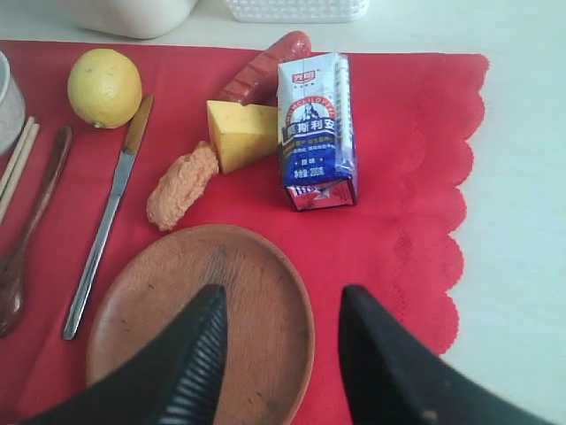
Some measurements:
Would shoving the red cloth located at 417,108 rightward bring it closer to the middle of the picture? no
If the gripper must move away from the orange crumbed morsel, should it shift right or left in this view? right
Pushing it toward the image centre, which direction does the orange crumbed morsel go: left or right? right
